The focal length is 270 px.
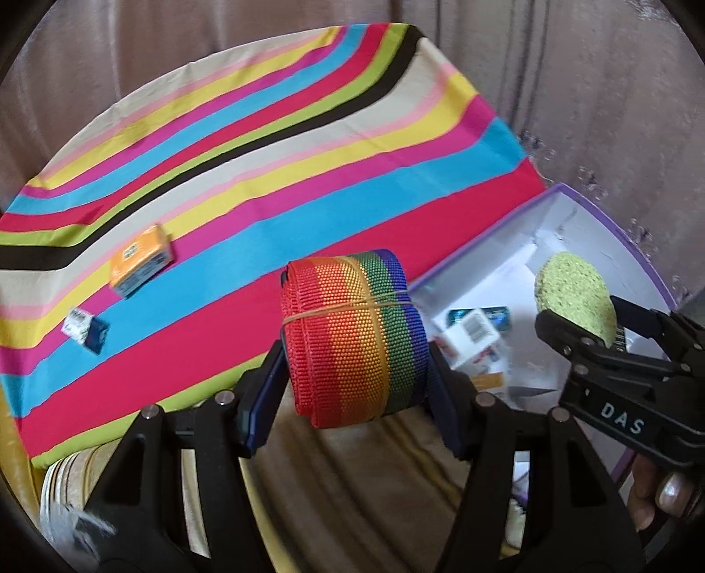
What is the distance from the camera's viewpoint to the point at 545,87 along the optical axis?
0.541m

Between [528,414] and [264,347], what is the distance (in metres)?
0.160

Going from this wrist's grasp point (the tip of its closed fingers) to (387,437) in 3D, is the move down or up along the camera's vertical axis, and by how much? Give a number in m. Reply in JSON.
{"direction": "down", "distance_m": 0.045}

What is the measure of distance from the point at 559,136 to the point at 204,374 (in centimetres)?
106.4

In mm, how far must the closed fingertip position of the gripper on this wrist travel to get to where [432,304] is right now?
144

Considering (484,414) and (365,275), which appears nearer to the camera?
(484,414)

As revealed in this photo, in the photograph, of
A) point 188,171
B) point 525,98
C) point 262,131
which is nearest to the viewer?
point 188,171

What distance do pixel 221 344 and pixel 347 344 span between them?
0.418ft

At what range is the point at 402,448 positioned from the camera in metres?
0.112

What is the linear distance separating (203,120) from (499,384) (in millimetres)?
615

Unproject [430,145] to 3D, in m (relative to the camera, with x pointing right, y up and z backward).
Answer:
(0.099, 0.172, -0.318)

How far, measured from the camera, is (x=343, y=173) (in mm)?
286

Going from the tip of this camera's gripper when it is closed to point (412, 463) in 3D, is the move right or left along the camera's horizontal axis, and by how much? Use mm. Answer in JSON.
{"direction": "right", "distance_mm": 27}

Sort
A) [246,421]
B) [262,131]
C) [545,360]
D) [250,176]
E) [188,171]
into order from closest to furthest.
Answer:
[246,421], [545,360], [250,176], [188,171], [262,131]

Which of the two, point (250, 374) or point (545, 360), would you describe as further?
point (545, 360)

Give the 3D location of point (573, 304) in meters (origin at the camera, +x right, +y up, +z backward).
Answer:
(0.136, -0.017, -0.128)

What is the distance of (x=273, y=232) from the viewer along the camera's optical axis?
23.7 cm

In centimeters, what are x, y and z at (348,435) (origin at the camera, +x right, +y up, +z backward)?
(-0.3, -7.8, -11.6)

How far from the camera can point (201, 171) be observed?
32.6 cm

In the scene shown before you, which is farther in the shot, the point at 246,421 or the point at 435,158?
the point at 435,158

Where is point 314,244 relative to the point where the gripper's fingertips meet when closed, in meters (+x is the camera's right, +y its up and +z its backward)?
(-0.034, 0.062, -0.095)

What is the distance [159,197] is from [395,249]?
340mm

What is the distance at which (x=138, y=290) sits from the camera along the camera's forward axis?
20.8 centimetres

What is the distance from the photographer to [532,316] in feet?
0.928

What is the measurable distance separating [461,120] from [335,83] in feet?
0.829

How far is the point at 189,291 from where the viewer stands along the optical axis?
0.204m

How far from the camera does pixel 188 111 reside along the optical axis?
406mm
